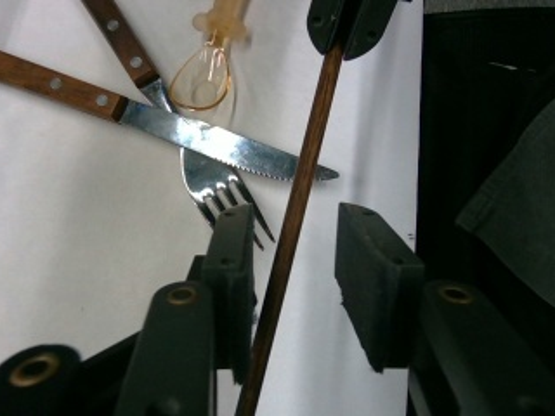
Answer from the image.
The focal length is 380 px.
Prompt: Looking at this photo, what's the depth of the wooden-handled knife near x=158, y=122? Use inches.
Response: 7.0 inches

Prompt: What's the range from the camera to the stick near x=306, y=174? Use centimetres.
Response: 9.5 centimetres

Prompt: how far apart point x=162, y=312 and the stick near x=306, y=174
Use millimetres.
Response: 49 millimetres

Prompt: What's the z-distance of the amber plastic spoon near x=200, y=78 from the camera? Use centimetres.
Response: 18.9 centimetres

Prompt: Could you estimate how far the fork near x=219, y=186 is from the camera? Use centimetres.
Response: 17.4 centimetres

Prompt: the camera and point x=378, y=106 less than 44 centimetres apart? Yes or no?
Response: Yes

